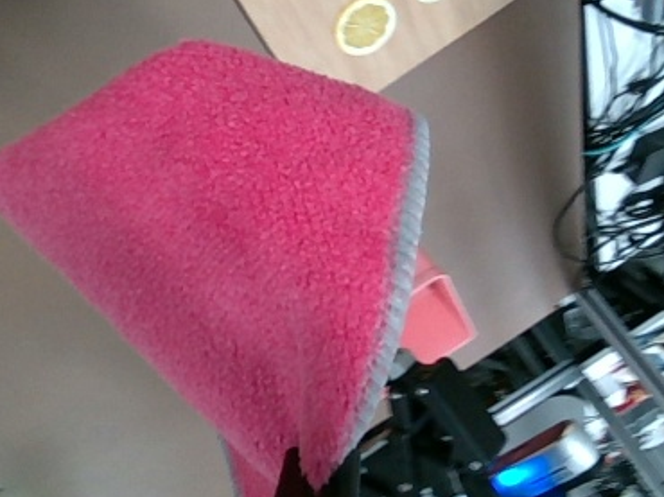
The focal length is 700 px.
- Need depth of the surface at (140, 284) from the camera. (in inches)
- 7.5 inches
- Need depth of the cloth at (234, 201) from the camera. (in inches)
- 7.4 inches
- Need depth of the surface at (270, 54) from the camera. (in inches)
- 21.3 inches
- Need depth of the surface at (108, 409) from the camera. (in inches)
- 32.7 inches
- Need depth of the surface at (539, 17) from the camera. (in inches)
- 26.4 inches
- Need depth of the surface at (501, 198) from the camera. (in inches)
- 35.6 inches
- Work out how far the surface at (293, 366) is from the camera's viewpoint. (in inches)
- 6.6 inches
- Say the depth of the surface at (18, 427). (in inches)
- 30.9 inches
